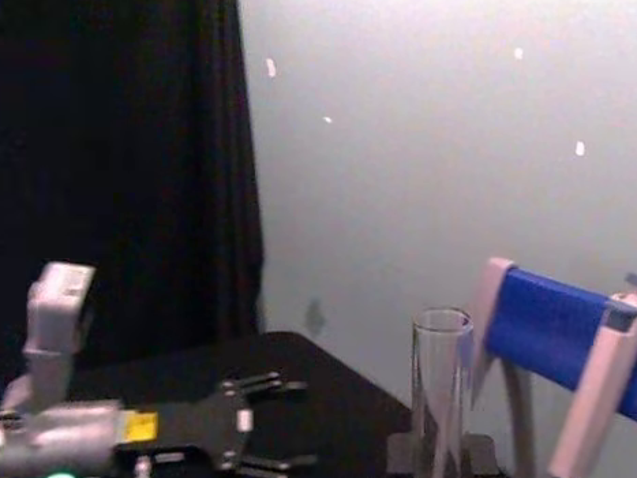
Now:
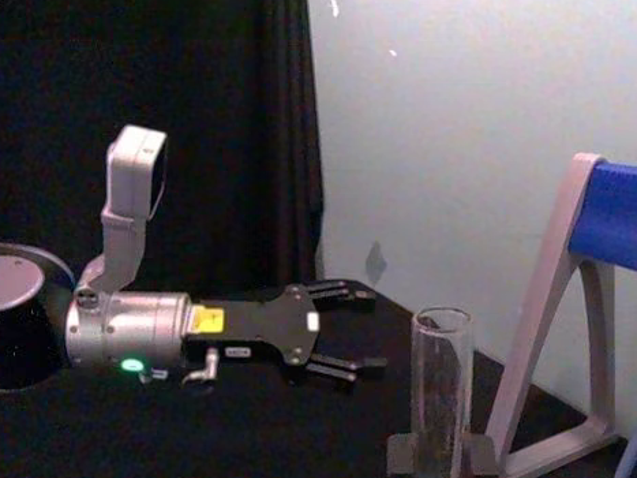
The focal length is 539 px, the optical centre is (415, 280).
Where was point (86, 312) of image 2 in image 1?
[11, 433]
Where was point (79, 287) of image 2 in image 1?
[4, 410]
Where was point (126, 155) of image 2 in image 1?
[52, 299]
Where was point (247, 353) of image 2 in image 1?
[178, 457]
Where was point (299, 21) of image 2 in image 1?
[237, 78]
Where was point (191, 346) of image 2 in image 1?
[121, 454]
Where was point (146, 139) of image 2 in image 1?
[71, 278]
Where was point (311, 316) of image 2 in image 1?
[243, 414]
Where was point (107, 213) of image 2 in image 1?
[32, 350]
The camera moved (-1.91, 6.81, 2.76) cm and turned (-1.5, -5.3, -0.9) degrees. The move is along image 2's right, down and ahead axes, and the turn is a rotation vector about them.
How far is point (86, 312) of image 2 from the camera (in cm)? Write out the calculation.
Match in image 1: (11, 433)
Lens distortion: small
Without the rotation = (11, 433) rotated by (1.5, 5.3, 0.9) degrees = (84, 404)
Parallax in y = 404 - 312 = 92 px
Pixels from centre = 404 - 280 = 124 px
Depth = (focal length * move down - pixels from centre * move ahead) / parallax = (539 * 6.81 - 124 * 2.76) / 92 = (3670.59 - 342.24) / 92 = 3328.35 / 92 = 36.2 cm
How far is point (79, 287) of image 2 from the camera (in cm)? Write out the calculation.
Match in image 1: (4, 410)
Lens distortion: small
Without the rotation = (4, 410) rotated by (1.5, 5.3, 0.9) degrees = (78, 382)
Parallax in y = 382 - 287 = 95 px
Pixels from centre = 382 - 280 = 102 px
Depth = (focal length * move down - pixels from centre * move ahead) / parallax = (539 * 6.81 - 102 * 2.76) / 95 = (3670.59 - 281.52) / 95 = 3389.07 / 95 = 35.7 cm
